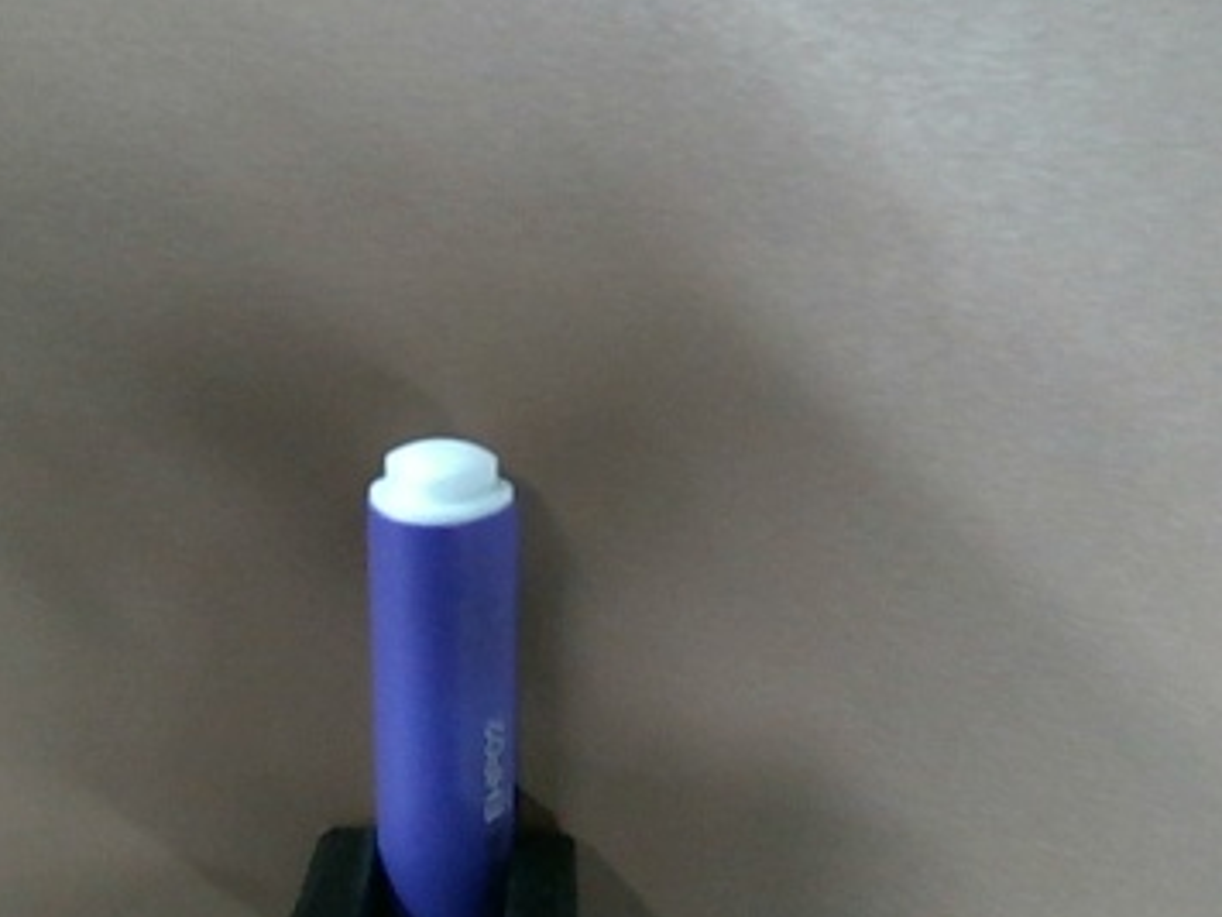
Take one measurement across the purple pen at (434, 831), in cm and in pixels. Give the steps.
True size: about 1.4 cm
Opposite edges: (379, 831), (513, 831)
Apparent size = 513 - 379 = 134 px
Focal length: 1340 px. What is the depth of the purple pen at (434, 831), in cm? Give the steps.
Depth = focal length * true size / apparent size = 1340 * 1.4 / 134 = 14.0 cm
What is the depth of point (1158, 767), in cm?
14.5
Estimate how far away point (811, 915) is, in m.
0.151
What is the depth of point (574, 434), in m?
0.140
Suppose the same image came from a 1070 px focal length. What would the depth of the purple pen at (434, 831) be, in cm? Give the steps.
Depth = focal length * true size / apparent size = 1070 * 1.4 / 134 = 11.2 cm
